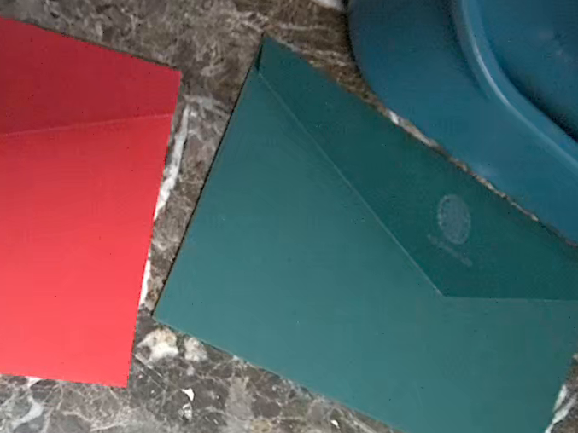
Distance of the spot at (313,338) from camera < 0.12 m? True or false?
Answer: false
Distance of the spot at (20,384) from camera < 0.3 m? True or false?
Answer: true
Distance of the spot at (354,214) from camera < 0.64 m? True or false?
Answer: true
